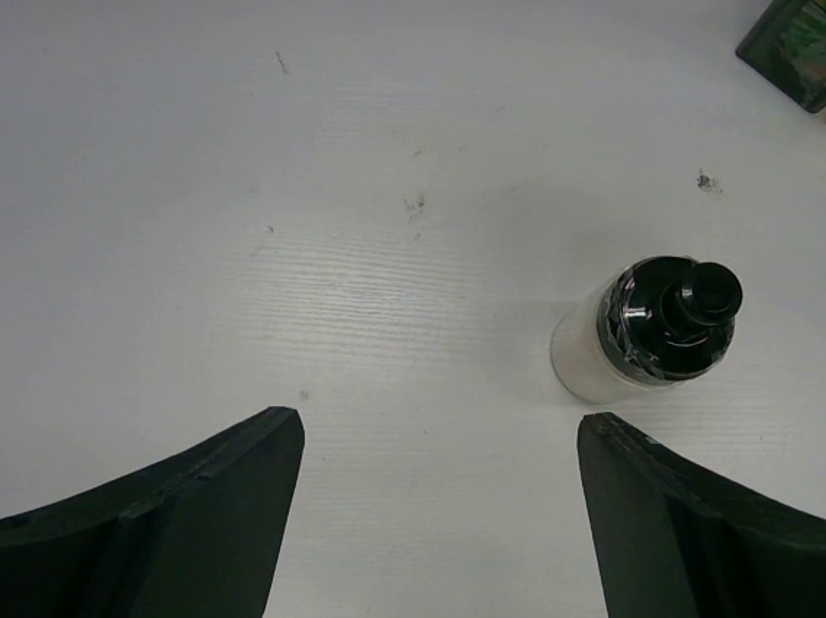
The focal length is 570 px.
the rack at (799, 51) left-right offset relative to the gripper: 9 inches right
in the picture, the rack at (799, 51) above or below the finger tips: above
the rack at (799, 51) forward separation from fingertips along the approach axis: 12 inches
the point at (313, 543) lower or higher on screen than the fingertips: lower
